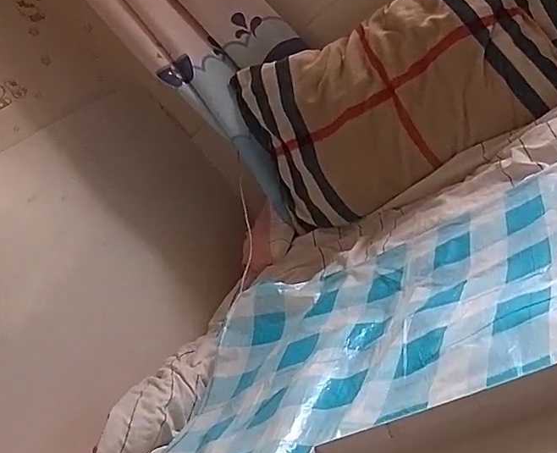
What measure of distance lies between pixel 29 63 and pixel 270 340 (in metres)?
1.000

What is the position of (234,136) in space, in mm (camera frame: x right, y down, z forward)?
(-94, -198, 1126)

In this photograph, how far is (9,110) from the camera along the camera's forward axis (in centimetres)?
112.9

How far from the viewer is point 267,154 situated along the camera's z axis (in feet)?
3.717

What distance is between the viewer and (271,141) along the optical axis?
1.106 m

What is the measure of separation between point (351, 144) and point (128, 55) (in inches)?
30.42

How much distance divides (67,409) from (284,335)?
17.70 inches

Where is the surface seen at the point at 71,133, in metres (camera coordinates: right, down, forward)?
(-0.501, -0.252, 1.212)

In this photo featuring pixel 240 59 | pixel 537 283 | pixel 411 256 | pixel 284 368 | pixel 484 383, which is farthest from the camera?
pixel 240 59

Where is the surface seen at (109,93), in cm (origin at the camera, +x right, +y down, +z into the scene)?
(-45.2, -38.5, 135.9)

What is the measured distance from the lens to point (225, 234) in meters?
1.364

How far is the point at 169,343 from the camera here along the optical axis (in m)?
1.097

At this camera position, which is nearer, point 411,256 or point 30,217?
point 411,256

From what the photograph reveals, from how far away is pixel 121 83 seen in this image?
4.608 ft

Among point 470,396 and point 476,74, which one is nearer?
point 470,396

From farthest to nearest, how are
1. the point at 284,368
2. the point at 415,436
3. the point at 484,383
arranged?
the point at 284,368
the point at 484,383
the point at 415,436

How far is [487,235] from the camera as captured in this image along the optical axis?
2.077ft

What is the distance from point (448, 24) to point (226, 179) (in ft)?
2.579

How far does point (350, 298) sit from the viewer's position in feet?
2.479

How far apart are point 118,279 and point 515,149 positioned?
0.822m

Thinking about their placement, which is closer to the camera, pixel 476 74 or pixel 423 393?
pixel 423 393

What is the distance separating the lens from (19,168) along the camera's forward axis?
3.523ft

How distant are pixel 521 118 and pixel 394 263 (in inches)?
13.51
